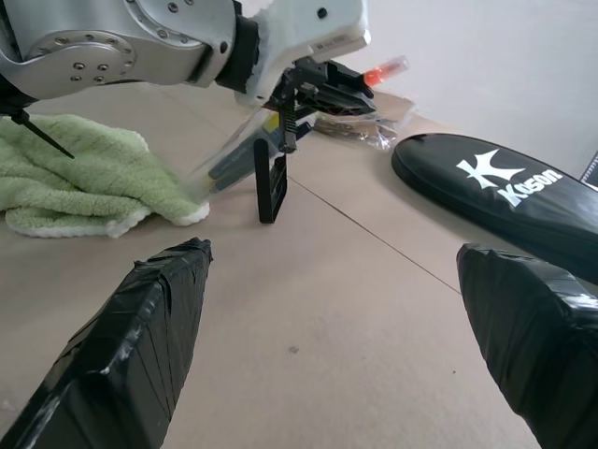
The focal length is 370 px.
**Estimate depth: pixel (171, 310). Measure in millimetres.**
73 millimetres

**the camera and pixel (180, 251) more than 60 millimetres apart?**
yes

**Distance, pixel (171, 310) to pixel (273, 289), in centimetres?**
21.2 centimetres

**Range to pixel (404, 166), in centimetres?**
44.8 centimetres

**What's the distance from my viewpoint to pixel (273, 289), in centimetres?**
28.3 centimetres

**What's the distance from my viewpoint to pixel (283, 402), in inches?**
8.4 inches

